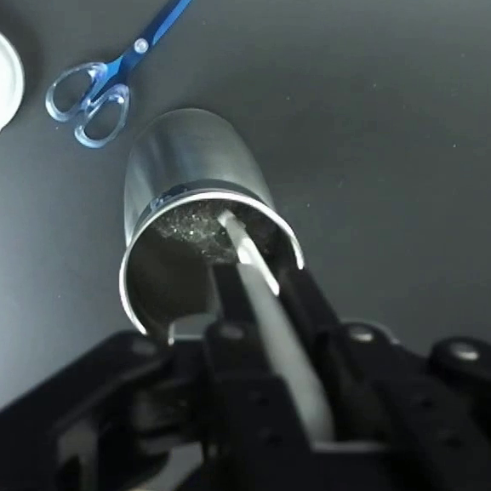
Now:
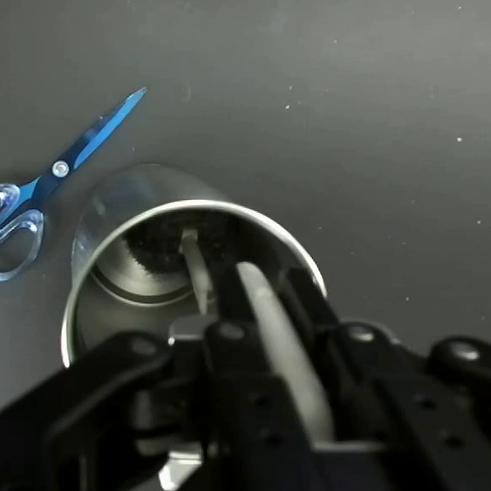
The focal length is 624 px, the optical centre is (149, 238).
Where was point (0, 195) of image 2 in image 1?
[91, 72]
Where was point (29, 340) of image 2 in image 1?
[122, 196]
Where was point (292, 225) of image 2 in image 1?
[348, 84]
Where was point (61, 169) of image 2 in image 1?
[141, 46]
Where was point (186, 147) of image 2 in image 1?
[252, 18]
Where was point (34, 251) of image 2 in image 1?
[122, 120]
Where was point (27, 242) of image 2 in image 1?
[116, 113]
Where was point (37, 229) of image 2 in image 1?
[124, 101]
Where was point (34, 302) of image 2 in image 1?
[125, 163]
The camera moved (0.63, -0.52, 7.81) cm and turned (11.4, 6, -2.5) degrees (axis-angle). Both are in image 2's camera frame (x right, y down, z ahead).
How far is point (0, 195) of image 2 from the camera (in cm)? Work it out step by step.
Match in image 1: (91, 72)
Lens distortion: small
Without the rotation = (91, 72) rotated by (-11.4, -6, 2.5) degrees = (32, 195)
Shift in x = 32 − 0 = 32 px
Pixels from centre = 32 − 149 = -117 px
Depth = (focal length × move right − pixels from centre × move ahead) / shift = (624 × 0.63 − (-117) × 7.81) / 32 = (393.12 − (-913.77)) / 32 = 1306.89 / 32 = 40.8 cm
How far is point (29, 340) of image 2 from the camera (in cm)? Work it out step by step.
Match in image 1: (122, 196)
Lens distortion: small
Without the rotation = (122, 196) rotated by (-11.4, -6, 2.5) degrees = (55, 318)
Shift in x = 55 − 29 = 26 px
Pixels from centre = 55 − 149 = -94 px
Depth = (focal length × move right − pixels from centre × move ahead) / shift = (624 × 0.63 − (-94) × 7.81) / 26 = (393.12 − (-734.14)) / 26 = 1127.26 / 26 = 43.4 cm
